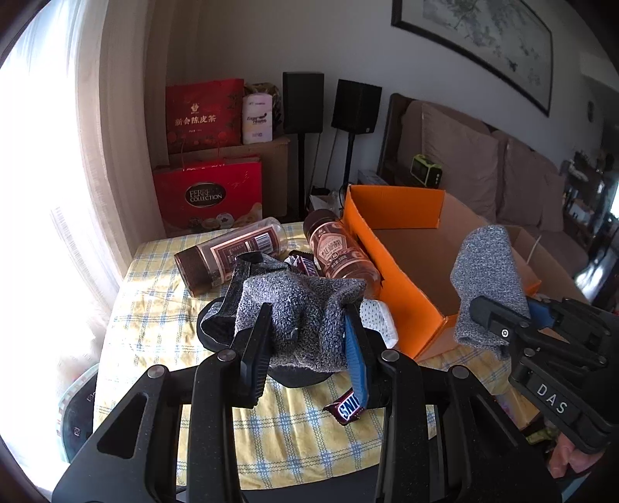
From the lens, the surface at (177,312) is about 0.278 metres away.
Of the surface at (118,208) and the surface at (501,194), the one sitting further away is the surface at (501,194).
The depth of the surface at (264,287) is 0.117 metres.
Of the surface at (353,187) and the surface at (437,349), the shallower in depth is the surface at (437,349).
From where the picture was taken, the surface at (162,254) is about 0.370 metres away.
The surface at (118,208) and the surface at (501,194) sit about 1.649 metres from each other.
